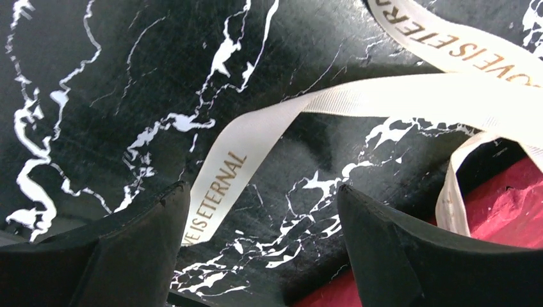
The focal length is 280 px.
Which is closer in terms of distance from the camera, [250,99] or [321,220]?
[250,99]

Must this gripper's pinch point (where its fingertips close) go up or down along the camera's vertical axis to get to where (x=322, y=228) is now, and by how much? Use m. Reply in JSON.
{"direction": "down", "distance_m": 0.031}

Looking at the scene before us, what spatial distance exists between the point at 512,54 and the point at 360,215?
0.094 meters

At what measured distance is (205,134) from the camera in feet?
0.461

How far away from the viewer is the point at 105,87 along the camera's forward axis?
0.408 ft

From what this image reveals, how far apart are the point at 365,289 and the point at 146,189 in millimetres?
125

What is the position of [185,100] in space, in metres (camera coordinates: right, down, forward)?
(-0.038, -0.026, 0.129)

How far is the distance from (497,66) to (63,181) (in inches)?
8.88

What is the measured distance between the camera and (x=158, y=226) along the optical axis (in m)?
0.109

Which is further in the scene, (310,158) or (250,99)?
(310,158)

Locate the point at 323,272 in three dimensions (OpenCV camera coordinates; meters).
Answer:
(0.045, 0.092, 0.217)

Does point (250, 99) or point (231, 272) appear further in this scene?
point (231, 272)

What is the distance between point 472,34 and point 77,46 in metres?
0.164

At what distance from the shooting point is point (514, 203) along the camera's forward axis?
139 millimetres

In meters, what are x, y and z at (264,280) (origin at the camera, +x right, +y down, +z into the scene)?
(-0.002, 0.099, 0.220)

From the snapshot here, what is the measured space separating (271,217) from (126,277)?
104mm

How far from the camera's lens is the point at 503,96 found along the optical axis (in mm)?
123

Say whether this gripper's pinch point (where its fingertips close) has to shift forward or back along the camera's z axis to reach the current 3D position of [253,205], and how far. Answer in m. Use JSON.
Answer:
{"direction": "forward", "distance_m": 0.022}

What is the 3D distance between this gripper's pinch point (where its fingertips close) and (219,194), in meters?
0.029

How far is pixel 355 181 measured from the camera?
0.533 feet

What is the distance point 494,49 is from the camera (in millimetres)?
115

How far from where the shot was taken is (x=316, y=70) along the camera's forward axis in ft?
0.405

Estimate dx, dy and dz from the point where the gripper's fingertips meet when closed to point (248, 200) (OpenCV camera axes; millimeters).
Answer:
(-9, 9, 19)

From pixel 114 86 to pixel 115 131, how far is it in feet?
0.080

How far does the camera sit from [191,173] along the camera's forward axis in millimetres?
155

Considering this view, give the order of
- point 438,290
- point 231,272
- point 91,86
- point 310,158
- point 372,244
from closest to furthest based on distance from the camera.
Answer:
point 438,290
point 372,244
point 91,86
point 310,158
point 231,272

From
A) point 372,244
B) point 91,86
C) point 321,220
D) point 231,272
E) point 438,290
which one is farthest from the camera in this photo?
point 231,272
